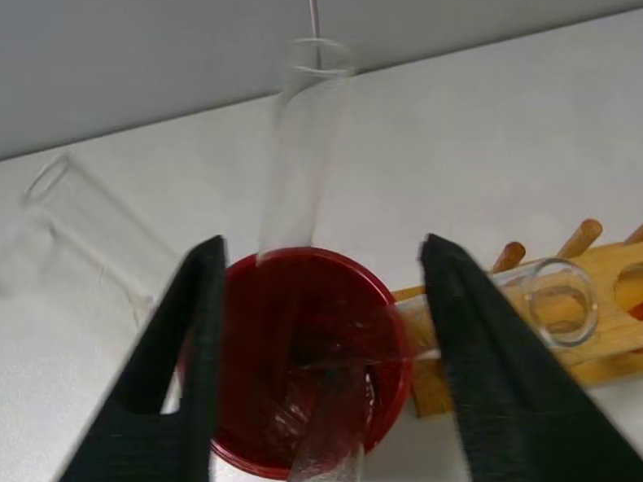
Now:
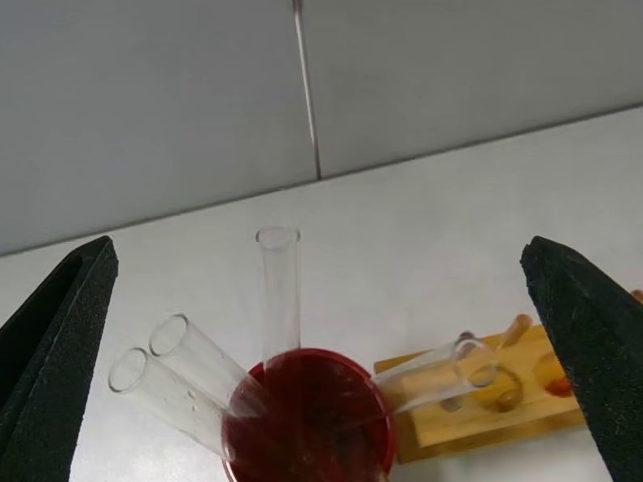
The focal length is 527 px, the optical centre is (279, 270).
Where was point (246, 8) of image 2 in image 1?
out of view
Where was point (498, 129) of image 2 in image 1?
[538, 18]
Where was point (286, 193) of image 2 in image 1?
[278, 98]
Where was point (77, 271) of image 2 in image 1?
on the gripper
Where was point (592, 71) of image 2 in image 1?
out of view
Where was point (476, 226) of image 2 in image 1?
[511, 134]
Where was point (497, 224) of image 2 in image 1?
[537, 130]
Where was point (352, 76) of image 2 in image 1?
out of view
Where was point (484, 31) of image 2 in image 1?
out of view
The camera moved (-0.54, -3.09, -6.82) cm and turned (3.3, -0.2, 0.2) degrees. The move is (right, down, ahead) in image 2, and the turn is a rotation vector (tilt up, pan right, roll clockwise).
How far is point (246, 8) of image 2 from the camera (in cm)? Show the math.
Match in image 1: out of view, so can't triangulate
Estimated depth: about 28.0 cm
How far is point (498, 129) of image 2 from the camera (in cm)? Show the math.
Match in image 1: (538, 18)
Lens distortion: small
Corrected for the turn = (538, 18) rotated by (-3.3, 0.2, -0.2) degrees = (533, 53)
Disparity in y = 53 - 129 = -76 px
Pixels from centre = 53 - 270 = -217 px
Depth = (focal length * move down - pixels from centre * move ahead) / disparity = (527 * (-3.09) - (-217) * (-6.82)) / (-76) = (-1628.43 - 1479.94) / (-76) = -3108.37 / (-76) = 40.9 cm
